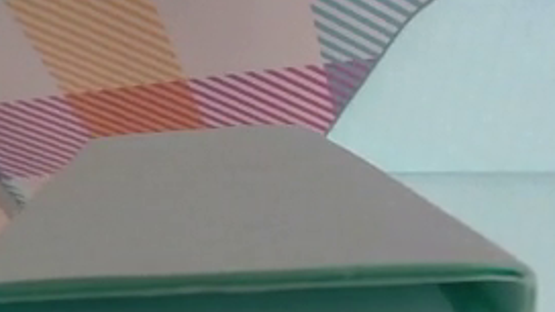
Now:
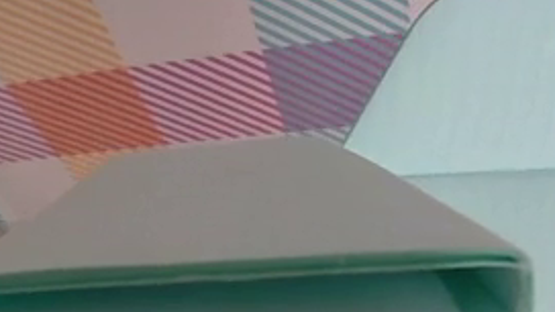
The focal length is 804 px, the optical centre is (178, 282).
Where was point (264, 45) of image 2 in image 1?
[325, 60]
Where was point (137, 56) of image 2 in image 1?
[198, 68]
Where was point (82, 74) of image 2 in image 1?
[142, 85]
